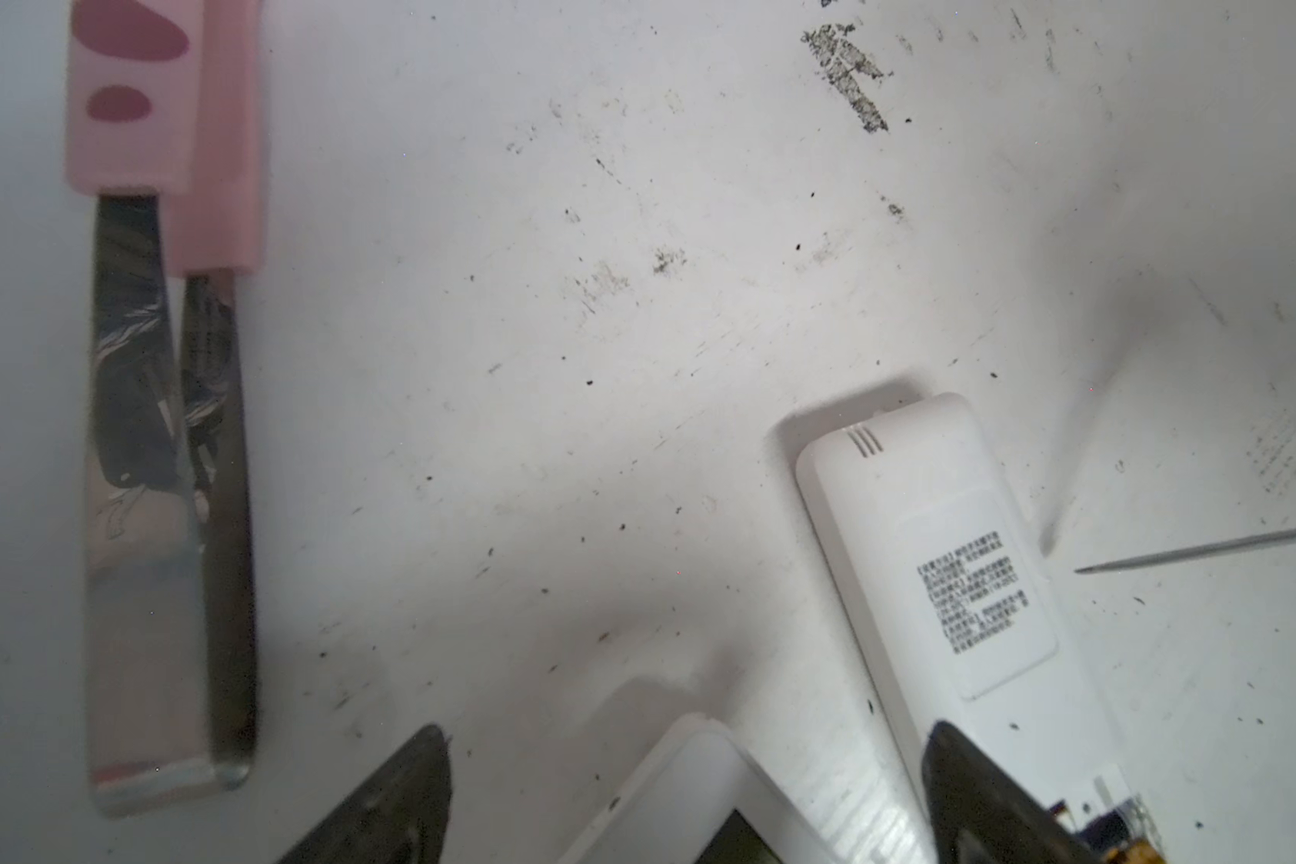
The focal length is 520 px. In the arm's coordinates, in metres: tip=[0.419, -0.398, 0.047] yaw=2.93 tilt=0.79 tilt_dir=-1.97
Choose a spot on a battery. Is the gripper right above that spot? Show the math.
Battery: pixel (1131, 852)
Going straight down, the gripper lands at: (653, 721)
Offset right in the image ≈ 0.116 m
Offset up in the image ≈ -0.029 m
Image right, in the arm's axes = (cos(yaw), sin(yaw)) = (cos(2.93), sin(2.93)) = (-0.978, 0.210)
Image up, in the arm's axes = (-sin(yaw), cos(yaw)) = (-0.210, -0.978)
Move = offset right × image right + offset up × image up = 0.116 × (-0.978, 0.210) + (-0.029) × (-0.210, -0.978) = (-0.107, 0.053) m
New position = tip + move = (0.419, -0.398) + (-0.107, 0.053) = (0.312, -0.345) m
Length of the move = √((-0.107)² + 0.053²) = 0.119 m
Lined up (within 0.02 m)? 0.119 ≥ 0.02, so no
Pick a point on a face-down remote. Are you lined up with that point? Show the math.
Face-down remote: pixel (946, 559)
Going straight down, the gripper lands at: (653, 721)
Offset right in the image ≈ 0.071 m
Offset up in the image ≈ 0.035 m
Image right, in the arm's axes = (cos(yaw), sin(yaw)) = (cos(2.93), sin(2.93)) = (-0.978, 0.210)
Image up, in the arm's axes = (-sin(yaw), cos(yaw)) = (-0.210, -0.978)
Move = offset right × image right + offset up × image up = 0.071 × (-0.978, 0.210) + 0.035 × (-0.210, -0.978) = (-0.077, -0.019) m
New position = tip + move = (0.419, -0.398) + (-0.077, -0.019) = (0.342, -0.417) m
Length of the move = √((-0.077)² + (-0.019)²) = 0.079 m
Lined up (within 0.02 m)? 0.079 ≥ 0.02, so no
